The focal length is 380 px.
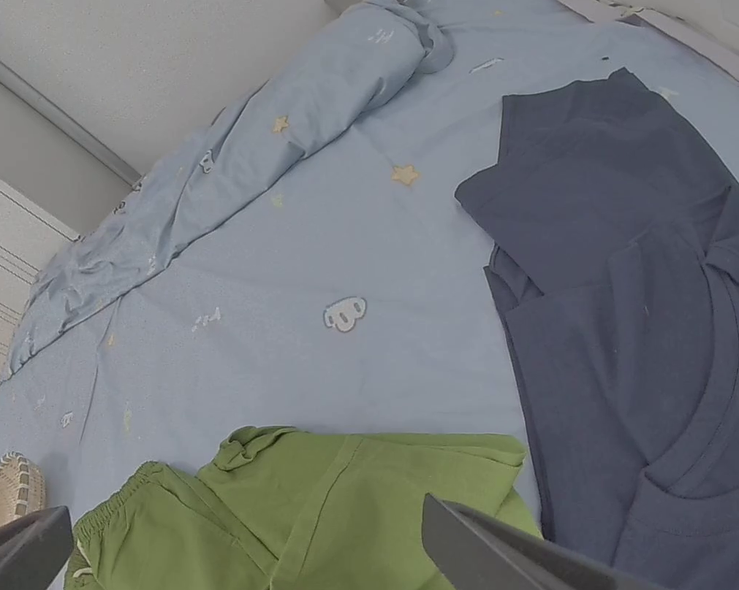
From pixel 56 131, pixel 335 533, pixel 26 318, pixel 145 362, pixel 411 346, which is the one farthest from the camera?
pixel 56 131

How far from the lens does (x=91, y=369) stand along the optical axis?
58.8 cm

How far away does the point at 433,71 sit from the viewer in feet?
1.871

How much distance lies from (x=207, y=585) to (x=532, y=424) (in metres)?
0.273

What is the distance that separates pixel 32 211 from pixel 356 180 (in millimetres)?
1295

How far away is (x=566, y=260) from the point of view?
0.306 meters

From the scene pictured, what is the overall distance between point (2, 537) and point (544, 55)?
0.644 metres

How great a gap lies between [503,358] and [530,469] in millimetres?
87

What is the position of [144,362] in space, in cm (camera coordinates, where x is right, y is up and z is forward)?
(-34.9, -10.6, 51.7)

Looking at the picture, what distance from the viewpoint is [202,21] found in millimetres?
1157

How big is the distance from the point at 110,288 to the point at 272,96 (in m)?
0.537

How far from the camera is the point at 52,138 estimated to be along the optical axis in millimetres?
1172

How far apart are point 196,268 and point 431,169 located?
403mm

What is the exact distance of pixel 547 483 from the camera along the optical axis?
9.18 inches

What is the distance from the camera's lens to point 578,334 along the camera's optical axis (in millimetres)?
269

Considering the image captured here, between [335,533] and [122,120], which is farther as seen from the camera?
[122,120]

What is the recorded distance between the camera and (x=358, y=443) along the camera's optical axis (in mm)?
257

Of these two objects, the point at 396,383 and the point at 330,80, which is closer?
the point at 396,383

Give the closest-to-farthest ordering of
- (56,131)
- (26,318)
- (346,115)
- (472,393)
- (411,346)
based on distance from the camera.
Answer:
(472,393)
(411,346)
(346,115)
(26,318)
(56,131)

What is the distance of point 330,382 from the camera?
1.171 feet

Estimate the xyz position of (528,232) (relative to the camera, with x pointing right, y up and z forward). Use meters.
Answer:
(0.140, 0.054, 0.337)

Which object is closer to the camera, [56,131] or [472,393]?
[472,393]

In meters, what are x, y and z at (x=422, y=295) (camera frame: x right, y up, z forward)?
(0.049, 0.000, 0.368)
